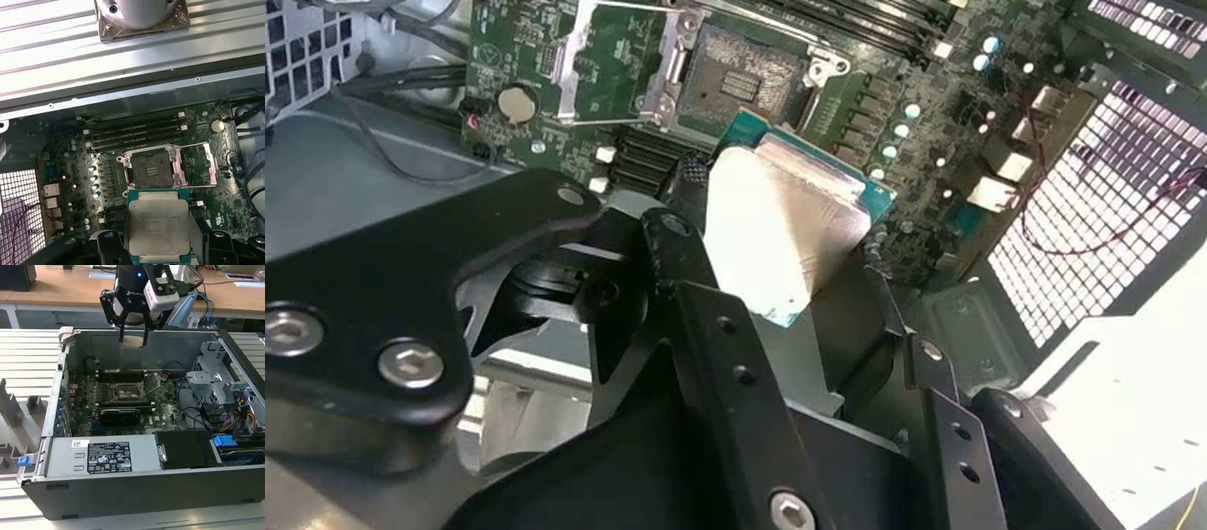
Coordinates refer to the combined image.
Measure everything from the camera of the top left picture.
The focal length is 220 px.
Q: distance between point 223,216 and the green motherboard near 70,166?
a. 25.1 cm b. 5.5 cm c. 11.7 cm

a

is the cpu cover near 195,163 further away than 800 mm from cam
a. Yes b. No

b

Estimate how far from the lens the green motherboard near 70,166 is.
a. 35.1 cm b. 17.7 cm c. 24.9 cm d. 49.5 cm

a

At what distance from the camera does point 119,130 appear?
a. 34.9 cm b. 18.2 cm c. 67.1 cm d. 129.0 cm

a

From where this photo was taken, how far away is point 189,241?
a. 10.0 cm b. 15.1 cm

b

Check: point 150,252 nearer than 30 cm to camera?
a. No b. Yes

b

